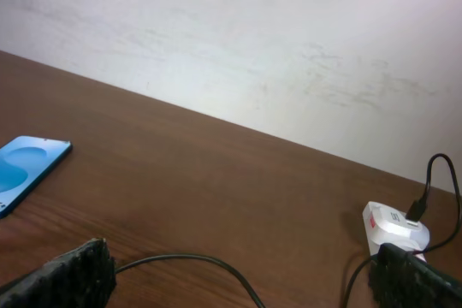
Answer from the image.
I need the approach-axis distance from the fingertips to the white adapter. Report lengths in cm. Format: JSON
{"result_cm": 19.7}
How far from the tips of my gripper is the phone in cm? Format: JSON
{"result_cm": 36.9}
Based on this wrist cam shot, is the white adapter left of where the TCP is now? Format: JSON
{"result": false}
